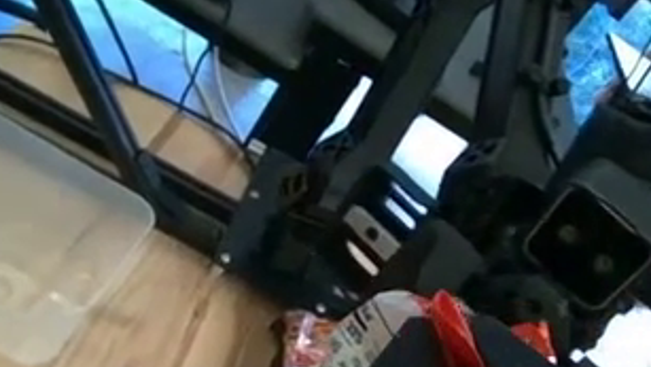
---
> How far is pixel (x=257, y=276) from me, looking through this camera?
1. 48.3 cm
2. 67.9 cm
2
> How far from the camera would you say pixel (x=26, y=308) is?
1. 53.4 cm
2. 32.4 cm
1
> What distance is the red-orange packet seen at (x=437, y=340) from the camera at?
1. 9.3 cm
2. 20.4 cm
1
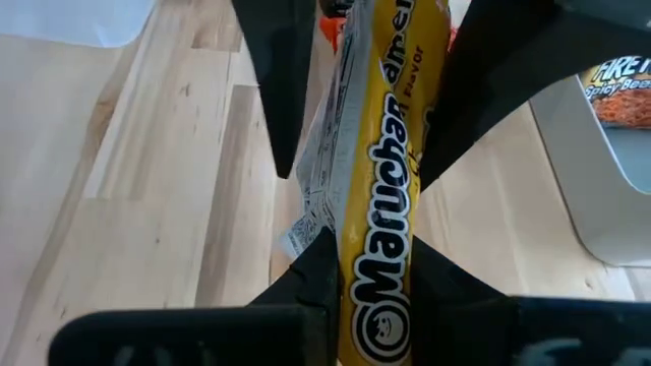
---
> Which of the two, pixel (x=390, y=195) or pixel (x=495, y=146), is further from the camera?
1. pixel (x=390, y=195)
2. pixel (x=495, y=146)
2
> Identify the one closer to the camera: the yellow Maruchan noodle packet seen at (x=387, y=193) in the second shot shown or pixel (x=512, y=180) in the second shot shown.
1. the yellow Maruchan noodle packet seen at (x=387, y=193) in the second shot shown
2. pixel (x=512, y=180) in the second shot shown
1
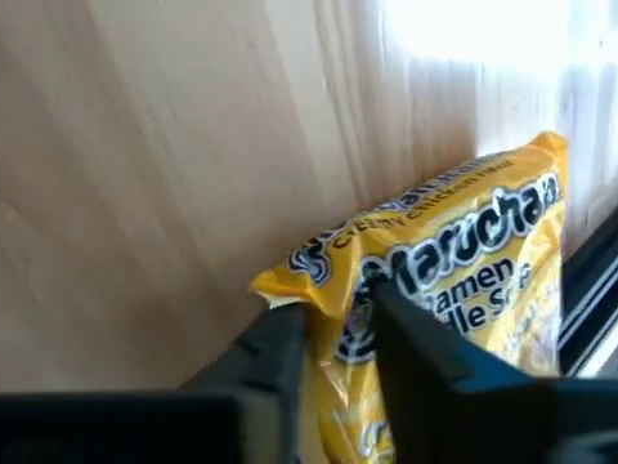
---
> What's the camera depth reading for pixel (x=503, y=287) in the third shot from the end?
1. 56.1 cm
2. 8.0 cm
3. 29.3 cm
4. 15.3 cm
3
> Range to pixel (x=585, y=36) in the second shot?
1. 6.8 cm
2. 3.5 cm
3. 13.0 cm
1
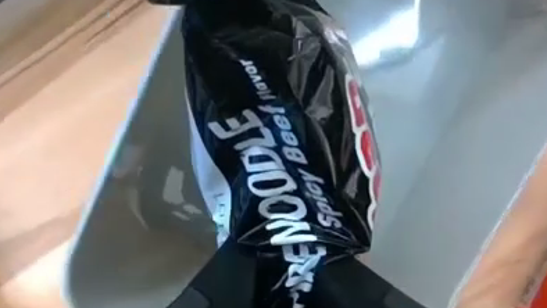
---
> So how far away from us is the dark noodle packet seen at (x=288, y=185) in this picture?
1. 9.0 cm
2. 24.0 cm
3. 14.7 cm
1
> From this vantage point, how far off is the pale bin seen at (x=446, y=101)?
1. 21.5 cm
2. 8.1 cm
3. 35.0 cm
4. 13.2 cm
1
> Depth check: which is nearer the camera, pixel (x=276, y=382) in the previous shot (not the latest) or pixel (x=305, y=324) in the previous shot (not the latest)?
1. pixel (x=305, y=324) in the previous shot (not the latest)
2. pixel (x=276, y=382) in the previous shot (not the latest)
2
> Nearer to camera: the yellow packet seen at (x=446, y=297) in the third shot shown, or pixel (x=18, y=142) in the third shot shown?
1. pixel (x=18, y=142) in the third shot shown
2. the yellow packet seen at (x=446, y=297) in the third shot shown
1
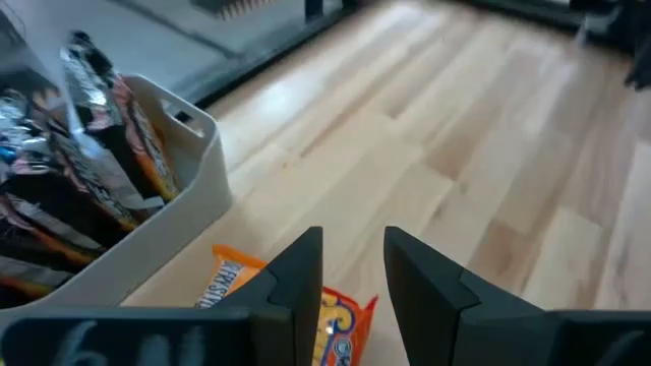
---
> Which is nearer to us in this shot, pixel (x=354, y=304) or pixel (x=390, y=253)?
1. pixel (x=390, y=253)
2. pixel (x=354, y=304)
1
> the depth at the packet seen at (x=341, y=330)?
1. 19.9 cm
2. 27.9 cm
1
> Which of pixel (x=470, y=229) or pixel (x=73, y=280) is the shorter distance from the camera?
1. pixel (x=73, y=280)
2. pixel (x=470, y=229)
1
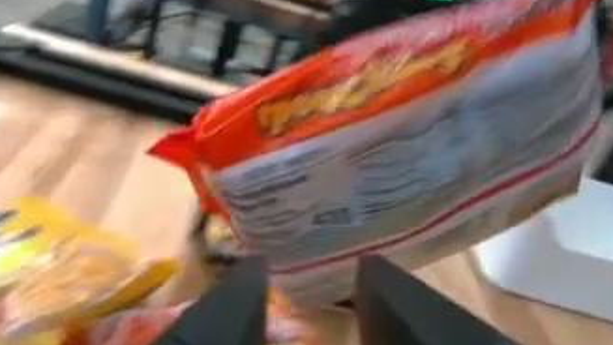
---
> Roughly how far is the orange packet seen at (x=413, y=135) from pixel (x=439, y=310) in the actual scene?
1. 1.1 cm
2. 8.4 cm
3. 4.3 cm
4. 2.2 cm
2
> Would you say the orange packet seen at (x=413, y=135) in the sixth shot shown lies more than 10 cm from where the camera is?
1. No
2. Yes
2
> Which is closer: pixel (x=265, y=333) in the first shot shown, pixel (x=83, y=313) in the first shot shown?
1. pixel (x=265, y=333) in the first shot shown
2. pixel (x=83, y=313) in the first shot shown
2
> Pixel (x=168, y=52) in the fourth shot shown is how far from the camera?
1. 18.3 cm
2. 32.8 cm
1
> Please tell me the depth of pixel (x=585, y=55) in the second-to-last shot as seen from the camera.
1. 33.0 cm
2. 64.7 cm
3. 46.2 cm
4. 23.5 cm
3
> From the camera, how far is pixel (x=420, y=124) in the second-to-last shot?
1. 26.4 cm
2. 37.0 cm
2
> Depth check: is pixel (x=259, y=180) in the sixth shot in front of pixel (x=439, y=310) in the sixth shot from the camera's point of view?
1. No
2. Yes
1
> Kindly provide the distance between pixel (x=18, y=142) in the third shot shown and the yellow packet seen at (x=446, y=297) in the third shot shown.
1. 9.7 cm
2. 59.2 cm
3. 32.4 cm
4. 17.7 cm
1
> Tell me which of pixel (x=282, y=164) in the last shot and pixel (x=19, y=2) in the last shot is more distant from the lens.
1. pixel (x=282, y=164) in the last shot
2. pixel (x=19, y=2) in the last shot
2
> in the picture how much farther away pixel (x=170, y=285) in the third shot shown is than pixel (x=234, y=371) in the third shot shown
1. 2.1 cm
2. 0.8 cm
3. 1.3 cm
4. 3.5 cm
4
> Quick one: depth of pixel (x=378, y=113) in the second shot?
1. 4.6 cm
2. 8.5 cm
2
